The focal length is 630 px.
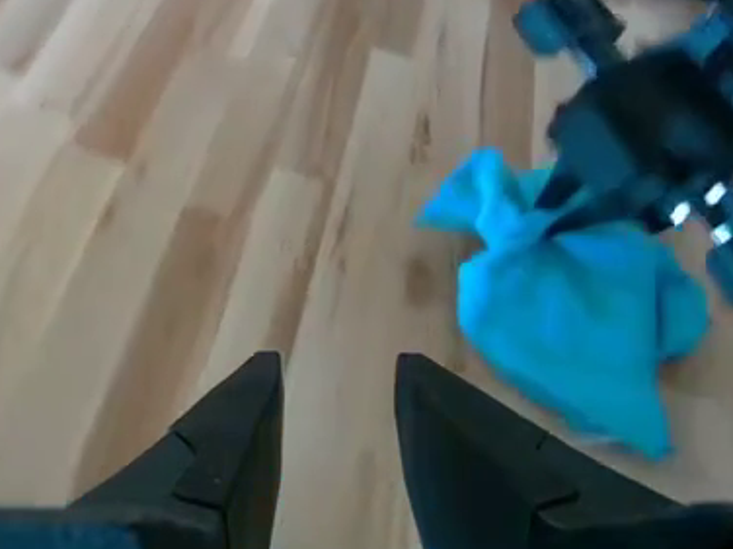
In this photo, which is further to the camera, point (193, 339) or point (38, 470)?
point (193, 339)

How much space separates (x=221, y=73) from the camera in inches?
17.40

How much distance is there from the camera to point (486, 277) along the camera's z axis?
0.383m

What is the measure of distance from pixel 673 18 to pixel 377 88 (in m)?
0.322

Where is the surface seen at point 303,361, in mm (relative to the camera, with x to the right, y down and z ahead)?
(-36, 48, 350)

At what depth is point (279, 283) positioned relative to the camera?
37.0 cm

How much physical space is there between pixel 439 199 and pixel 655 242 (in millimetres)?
144

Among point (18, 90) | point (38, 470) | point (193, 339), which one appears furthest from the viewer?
point (18, 90)

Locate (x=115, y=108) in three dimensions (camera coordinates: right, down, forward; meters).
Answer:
(-0.167, -0.111, 0.403)

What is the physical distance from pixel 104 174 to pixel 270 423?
0.340m

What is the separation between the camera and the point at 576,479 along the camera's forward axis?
0.067 m

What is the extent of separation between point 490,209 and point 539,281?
0.052 meters

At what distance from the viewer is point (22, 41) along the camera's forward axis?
0.411m

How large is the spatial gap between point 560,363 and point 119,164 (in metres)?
0.291

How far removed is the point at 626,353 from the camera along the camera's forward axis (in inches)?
15.34

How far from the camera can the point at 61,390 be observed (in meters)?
0.306

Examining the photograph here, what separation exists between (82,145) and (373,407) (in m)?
0.243

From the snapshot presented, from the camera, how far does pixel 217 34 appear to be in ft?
1.513

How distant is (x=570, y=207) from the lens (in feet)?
1.219

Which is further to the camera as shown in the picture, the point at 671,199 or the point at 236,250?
the point at 236,250

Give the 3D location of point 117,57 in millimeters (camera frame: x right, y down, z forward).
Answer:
(-175, -153, 426)

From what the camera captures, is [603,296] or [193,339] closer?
[193,339]

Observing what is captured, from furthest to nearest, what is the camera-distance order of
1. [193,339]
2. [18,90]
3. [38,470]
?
[18,90]
[193,339]
[38,470]
